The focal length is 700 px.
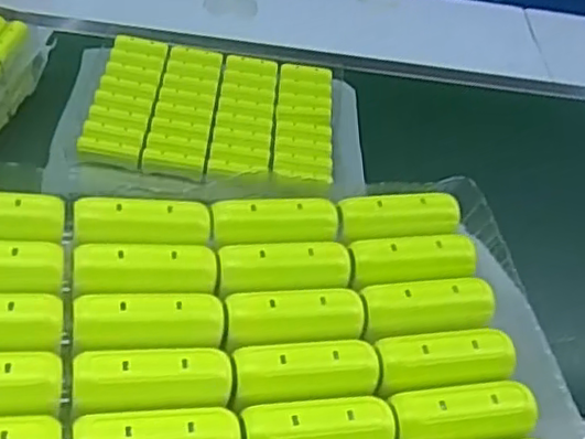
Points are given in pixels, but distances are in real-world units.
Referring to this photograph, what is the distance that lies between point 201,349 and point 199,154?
561mm

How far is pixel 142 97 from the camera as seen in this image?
0.945m

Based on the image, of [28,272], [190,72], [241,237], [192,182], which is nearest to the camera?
[28,272]

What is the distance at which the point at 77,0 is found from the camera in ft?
4.234

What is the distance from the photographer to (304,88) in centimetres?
101.4

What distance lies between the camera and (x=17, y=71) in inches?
36.76

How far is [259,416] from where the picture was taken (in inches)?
13.33

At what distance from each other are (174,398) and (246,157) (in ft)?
1.916

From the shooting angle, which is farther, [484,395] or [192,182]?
[192,182]

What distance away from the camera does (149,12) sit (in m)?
1.336

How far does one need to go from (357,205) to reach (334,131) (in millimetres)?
542

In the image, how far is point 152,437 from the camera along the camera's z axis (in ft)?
1.035

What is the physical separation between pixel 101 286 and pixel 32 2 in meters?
1.044

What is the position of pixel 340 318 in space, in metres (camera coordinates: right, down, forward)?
(0.027, 0.055, 0.389)

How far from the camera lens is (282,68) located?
1.041m

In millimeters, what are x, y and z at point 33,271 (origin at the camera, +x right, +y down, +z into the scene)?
(-132, 27, 352)

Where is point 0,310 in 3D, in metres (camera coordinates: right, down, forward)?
(-0.141, 0.044, 0.331)

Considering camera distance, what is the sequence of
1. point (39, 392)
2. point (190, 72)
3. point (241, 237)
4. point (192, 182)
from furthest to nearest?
point (190, 72) → point (192, 182) → point (241, 237) → point (39, 392)

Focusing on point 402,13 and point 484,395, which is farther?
point 402,13

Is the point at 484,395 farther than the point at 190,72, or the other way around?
the point at 190,72

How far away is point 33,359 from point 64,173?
1.924 ft

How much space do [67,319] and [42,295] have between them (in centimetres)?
1.8

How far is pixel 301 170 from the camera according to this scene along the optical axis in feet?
2.926
